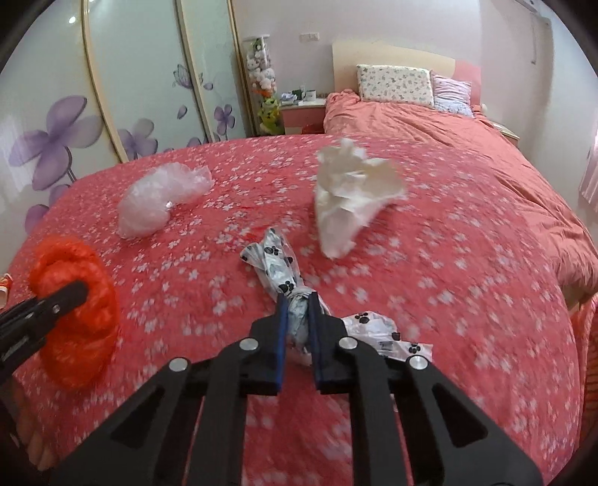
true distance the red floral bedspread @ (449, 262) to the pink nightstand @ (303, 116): 191.7 centimeters
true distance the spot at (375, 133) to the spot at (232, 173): 99.7 centimeters
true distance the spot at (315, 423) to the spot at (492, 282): 17.0 centimeters
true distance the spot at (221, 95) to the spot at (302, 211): 187.7 centimeters
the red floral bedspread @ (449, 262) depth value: 15.8 centimeters
